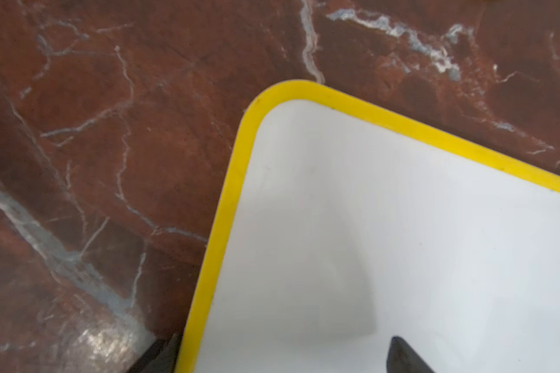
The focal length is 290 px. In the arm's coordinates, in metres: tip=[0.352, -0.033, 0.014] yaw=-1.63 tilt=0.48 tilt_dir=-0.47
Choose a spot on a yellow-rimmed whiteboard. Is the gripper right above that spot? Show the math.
Yellow-rimmed whiteboard: pixel (383, 229)
Spot straight below the gripper: (272, 344)
Gap right in the picture ≈ 0.041 m
Gap up in the picture ≈ 0.036 m
Picture right, in the arm's axes = (cos(yaw), sin(yaw)) = (cos(-1.63), sin(-1.63)) = (-0.059, -0.998)
Picture up, in the arm's axes = (-sin(yaw), cos(yaw)) = (0.998, -0.059)
Move = gap right * picture right + gap up * picture up = 0.041 * (-0.059, -0.998) + 0.036 * (0.998, -0.059) = (0.034, -0.043) m
Goal = tip + move = (0.352, -0.033) + (0.034, -0.043) = (0.386, -0.076) m
Distance to move = sqrt(0.034^2 + (-0.043)^2) = 0.055 m
Lined up (within 0.02 m)? 0.055 >= 0.02, so no
